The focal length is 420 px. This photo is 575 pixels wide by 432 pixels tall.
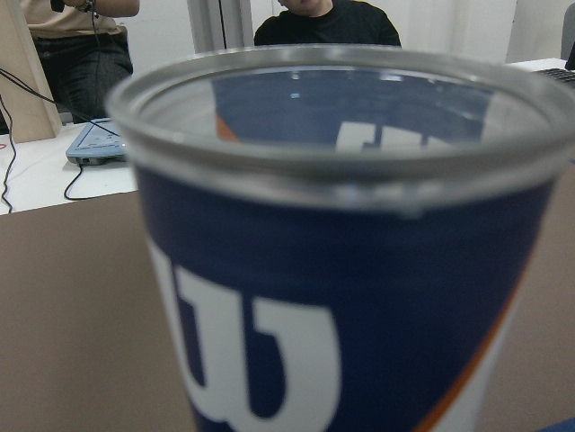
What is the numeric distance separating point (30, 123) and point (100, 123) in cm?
16.4

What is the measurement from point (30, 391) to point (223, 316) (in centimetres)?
20.5

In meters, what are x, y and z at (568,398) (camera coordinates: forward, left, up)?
(0.249, -0.169, -0.109)

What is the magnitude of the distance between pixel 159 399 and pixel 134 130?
0.175 metres

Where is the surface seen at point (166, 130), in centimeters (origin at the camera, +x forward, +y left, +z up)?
(17.3, 5.0, 3.6)

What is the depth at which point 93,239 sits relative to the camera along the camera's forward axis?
42.8 centimetres

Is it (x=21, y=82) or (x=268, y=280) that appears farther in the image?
(x=21, y=82)

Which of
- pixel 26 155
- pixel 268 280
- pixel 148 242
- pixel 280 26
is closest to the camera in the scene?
pixel 268 280

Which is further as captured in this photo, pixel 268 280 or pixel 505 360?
pixel 505 360

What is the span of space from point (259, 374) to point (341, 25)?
58.05 inches

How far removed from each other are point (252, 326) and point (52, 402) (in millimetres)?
202

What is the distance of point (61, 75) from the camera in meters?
1.275

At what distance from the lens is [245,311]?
0.489 feet

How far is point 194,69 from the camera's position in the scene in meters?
0.287

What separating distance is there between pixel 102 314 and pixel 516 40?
2215mm

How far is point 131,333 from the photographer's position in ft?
1.037

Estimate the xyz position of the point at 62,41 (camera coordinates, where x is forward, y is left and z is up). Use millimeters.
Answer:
(1309, 709, 554)

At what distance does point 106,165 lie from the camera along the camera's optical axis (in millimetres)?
857

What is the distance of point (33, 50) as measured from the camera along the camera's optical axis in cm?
96.6

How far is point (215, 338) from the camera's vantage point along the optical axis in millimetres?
164

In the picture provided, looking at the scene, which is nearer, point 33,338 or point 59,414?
point 59,414

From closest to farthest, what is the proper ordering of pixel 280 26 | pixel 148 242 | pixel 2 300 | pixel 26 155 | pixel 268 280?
pixel 268 280, pixel 2 300, pixel 148 242, pixel 26 155, pixel 280 26

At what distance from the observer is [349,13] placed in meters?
1.429
